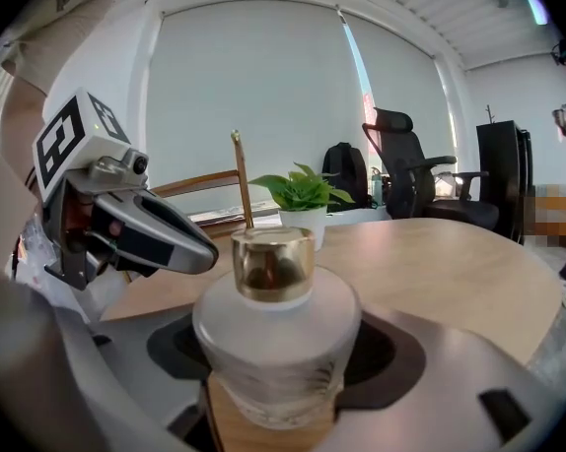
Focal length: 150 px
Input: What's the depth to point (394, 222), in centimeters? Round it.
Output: 45 centimeters.
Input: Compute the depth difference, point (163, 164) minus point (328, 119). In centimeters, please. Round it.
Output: -15 centimeters.
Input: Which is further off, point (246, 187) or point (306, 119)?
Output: Point (306, 119).
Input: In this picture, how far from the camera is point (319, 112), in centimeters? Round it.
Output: 97 centimeters.
